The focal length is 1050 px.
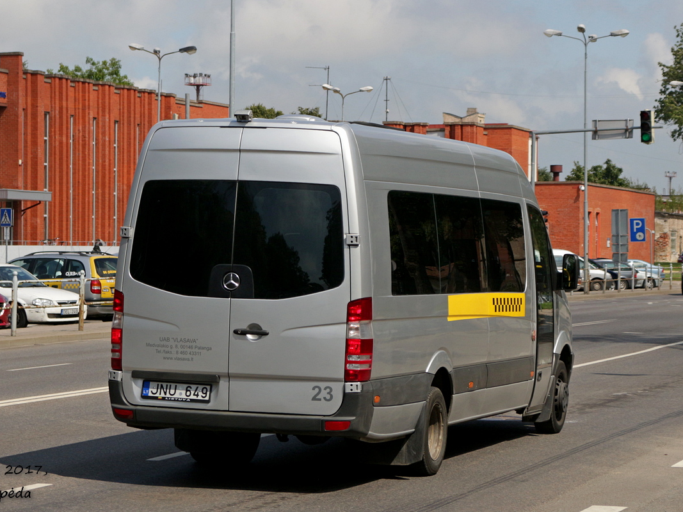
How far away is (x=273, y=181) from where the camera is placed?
7.31 meters

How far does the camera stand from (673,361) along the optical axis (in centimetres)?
1798

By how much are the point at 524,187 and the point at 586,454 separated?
2.56 metres

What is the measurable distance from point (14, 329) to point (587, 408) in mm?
12702

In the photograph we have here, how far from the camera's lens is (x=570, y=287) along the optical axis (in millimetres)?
10578

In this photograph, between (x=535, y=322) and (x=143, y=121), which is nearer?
(x=535, y=322)

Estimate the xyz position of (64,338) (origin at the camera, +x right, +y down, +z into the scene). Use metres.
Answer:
(-5.59, 1.66, 21.32)

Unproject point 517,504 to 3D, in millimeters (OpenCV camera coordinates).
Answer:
(1173, 1653, 7020)

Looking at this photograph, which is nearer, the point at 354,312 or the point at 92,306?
the point at 354,312

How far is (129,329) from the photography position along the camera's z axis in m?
7.43

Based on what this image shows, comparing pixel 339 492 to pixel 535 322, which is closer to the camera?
pixel 339 492

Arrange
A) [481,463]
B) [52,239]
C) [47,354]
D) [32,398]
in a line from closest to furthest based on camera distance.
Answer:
1. [481,463]
2. [32,398]
3. [47,354]
4. [52,239]

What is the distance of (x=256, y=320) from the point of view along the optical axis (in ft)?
23.4

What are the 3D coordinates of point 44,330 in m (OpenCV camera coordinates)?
(-6.40, 1.61, 22.74)

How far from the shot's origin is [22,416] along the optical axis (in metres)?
10.6

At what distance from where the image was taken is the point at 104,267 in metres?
26.4

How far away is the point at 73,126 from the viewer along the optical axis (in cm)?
6287

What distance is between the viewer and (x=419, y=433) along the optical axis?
7.56 meters

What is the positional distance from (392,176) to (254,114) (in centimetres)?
6779

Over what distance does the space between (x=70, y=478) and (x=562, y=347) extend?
16.4 feet

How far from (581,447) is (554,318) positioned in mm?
1356

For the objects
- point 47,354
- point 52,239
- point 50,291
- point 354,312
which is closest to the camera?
point 354,312

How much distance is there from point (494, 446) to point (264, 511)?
342 cm
